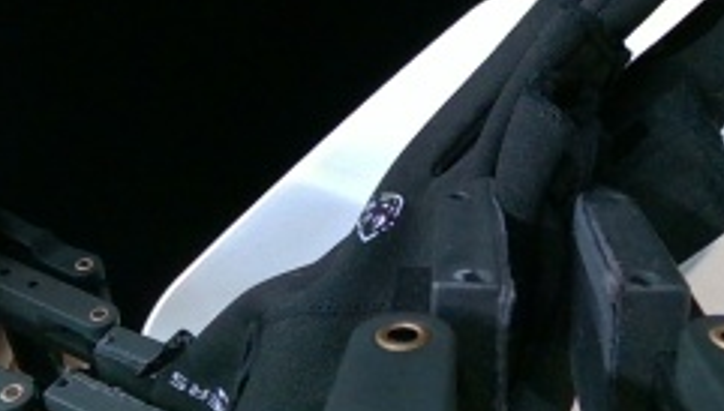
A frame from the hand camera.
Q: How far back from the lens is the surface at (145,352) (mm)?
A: Approximately 205 millimetres.
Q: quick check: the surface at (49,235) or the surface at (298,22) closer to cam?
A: The surface at (49,235).
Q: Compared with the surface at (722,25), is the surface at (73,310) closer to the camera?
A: No.
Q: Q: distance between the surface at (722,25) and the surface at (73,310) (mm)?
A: Approximately 195 millimetres.
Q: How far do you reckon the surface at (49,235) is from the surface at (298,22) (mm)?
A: Approximately 775 millimetres.
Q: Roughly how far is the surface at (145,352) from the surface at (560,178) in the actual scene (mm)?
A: Approximately 150 millimetres.
